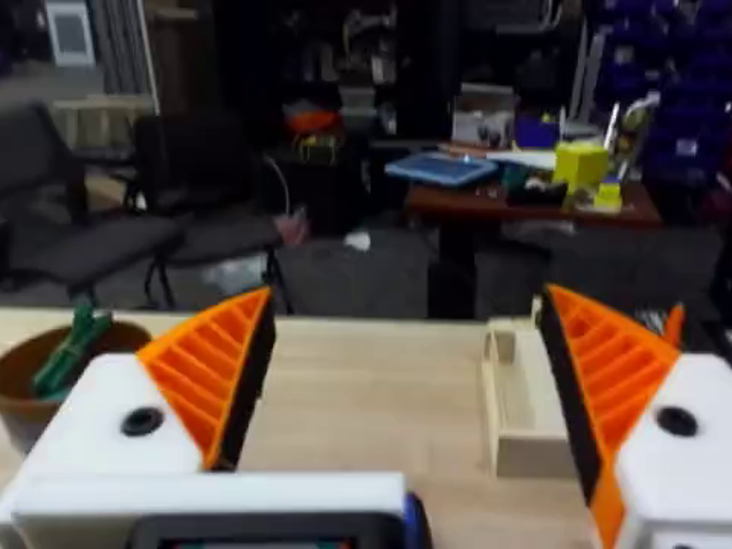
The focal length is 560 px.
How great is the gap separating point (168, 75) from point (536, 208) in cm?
290.6

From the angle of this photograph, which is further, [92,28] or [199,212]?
[92,28]

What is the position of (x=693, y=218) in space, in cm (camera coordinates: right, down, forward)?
(205.8, -35.1, 340.0)

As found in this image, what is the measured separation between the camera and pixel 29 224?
2328 mm

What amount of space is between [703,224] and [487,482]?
11.379ft

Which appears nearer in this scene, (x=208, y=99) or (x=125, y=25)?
(x=125, y=25)

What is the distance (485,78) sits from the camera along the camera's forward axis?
142.96 inches

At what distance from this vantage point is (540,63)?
3.500 metres

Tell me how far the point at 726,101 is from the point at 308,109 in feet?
9.169

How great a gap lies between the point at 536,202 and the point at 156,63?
2865 mm

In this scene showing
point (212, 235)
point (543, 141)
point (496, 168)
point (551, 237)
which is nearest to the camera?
point (496, 168)

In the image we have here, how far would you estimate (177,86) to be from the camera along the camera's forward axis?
363.6cm

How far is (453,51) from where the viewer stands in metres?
3.576

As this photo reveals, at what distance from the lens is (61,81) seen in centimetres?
396.5

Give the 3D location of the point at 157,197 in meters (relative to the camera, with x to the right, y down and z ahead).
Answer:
(-0.837, -0.312, 2.293)

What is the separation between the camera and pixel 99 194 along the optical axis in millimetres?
3335

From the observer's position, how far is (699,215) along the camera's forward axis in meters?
3.454

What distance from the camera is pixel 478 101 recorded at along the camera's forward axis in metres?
2.079

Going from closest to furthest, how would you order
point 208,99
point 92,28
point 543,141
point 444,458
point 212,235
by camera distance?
point 444,458 → point 543,141 → point 212,235 → point 92,28 → point 208,99

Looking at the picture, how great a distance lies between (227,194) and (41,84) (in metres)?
2.508

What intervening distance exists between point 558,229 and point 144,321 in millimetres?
2933

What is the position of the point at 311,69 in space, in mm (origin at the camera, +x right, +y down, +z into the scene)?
(-388, -1485, 4035)

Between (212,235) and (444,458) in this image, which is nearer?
(444,458)
